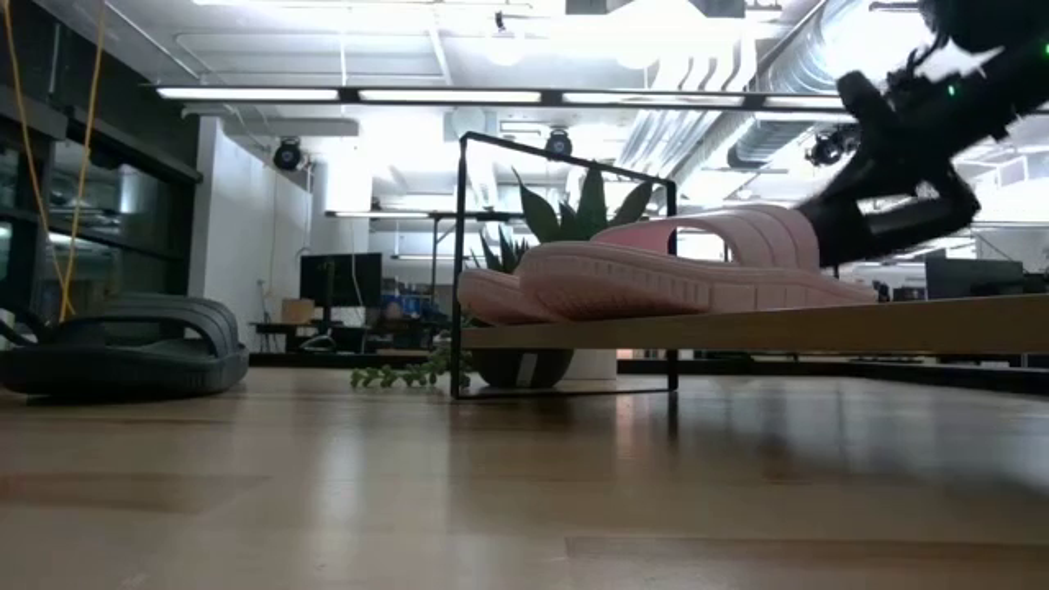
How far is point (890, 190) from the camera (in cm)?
51.3
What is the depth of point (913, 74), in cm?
50.4
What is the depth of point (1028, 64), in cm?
41.9
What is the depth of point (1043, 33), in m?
0.414
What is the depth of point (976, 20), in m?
0.442
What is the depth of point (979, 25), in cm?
44.1
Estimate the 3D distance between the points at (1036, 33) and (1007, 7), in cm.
3.1
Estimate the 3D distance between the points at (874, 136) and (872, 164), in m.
0.027
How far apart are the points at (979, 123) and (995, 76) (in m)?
0.037
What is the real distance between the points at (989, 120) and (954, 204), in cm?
8.4
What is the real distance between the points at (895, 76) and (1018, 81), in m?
0.102
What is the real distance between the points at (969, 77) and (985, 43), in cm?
3.1
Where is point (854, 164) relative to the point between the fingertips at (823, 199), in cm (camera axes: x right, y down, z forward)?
1.4, -2.9, -3.1
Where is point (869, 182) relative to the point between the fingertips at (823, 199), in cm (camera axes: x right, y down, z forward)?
2.6, -1.0, -3.5
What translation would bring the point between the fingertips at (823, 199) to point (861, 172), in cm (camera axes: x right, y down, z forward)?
0.6, -1.5, -5.3
